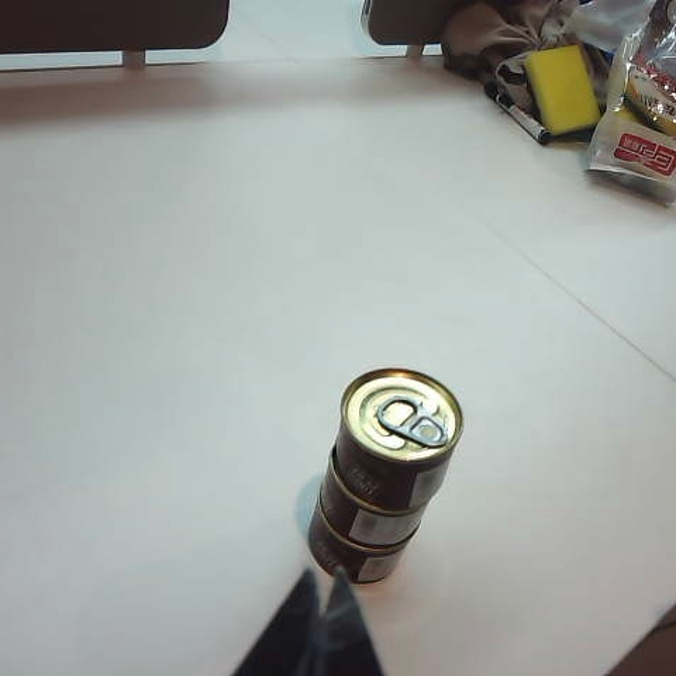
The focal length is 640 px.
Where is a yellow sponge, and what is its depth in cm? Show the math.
Location: (556, 71)
Edge pixels: (550, 50), (574, 130)
Size in pixels = sqrt((574 - 550)^2 + (130 - 50)^2) = 84 px
True size ≈ 10.3 cm
Depth = focal length * true size / size in pixels = 640 * 10.3 / 84 = 78.5 cm
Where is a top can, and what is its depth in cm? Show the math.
Location: (406, 418)
Edge pixels: (341, 416), (461, 416)
Size in pixels = 461 - 341 = 120 px
True size ≈ 5.3 cm
Depth = focal length * true size / size in pixels = 640 * 5.3 / 120 = 28.3 cm
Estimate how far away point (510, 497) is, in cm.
39.2
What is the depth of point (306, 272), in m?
0.507
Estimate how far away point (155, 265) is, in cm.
47.1
